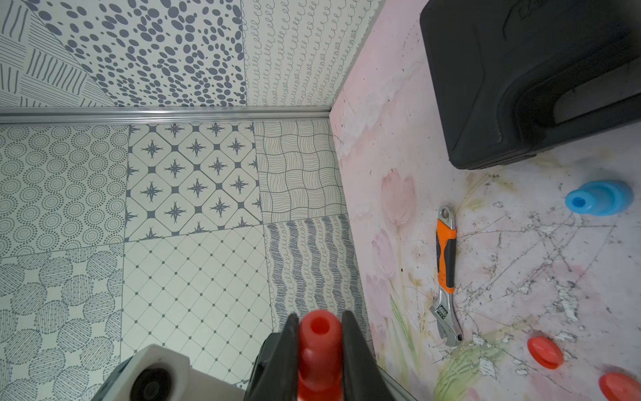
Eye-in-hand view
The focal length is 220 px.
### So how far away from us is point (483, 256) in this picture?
287 millimeters

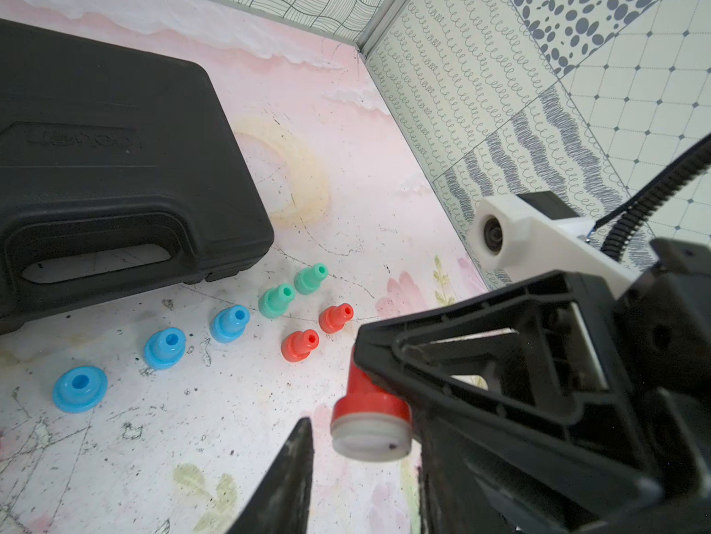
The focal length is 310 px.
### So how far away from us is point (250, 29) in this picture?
469 millimeters

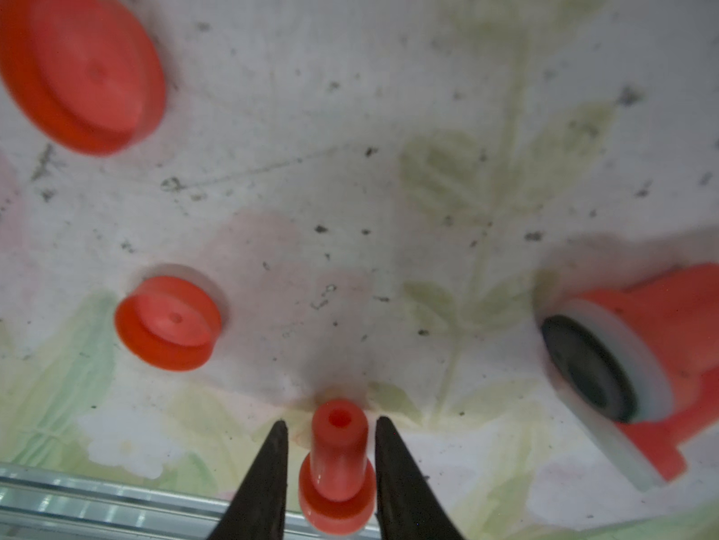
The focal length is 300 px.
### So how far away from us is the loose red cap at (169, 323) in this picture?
82 millimeters

